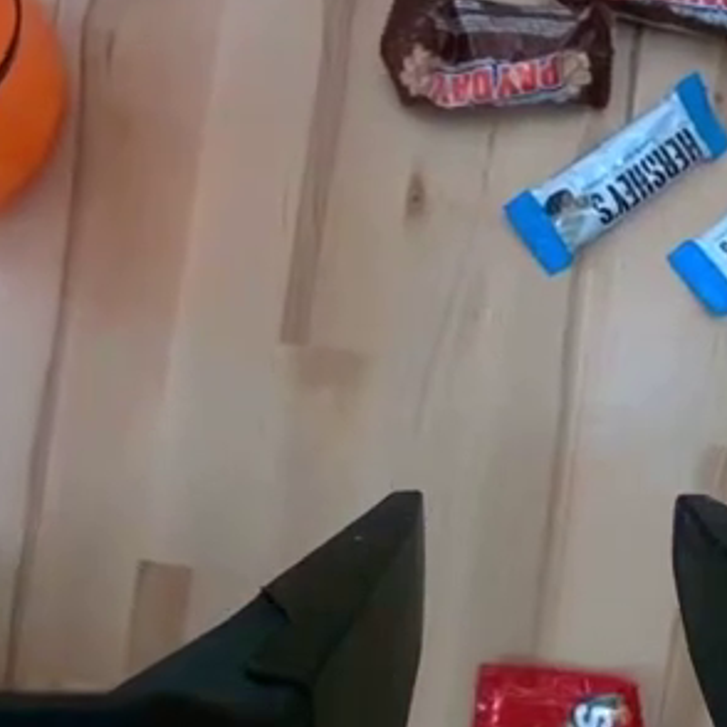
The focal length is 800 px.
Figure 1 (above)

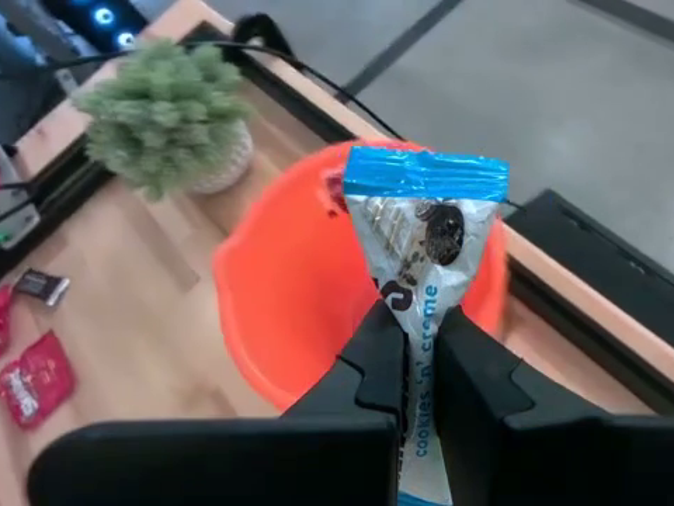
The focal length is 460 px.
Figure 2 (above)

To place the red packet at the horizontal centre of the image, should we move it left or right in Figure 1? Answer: left
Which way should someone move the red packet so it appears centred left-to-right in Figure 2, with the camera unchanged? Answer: right
